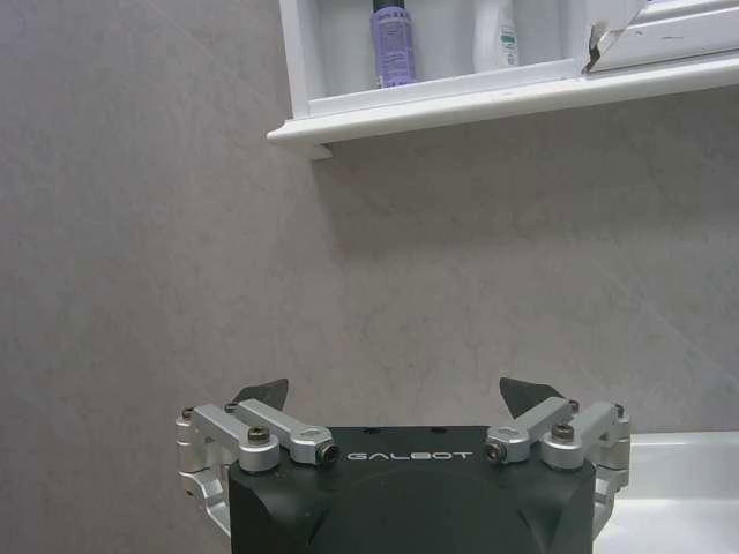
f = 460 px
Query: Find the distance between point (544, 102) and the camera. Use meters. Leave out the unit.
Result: 0.385
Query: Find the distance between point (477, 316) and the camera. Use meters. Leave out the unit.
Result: 0.535
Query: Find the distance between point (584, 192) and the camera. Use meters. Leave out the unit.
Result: 0.499
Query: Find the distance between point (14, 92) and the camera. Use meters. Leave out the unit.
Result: 0.582
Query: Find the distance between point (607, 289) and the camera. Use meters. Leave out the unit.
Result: 0.511
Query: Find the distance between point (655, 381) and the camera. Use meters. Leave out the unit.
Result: 0.518
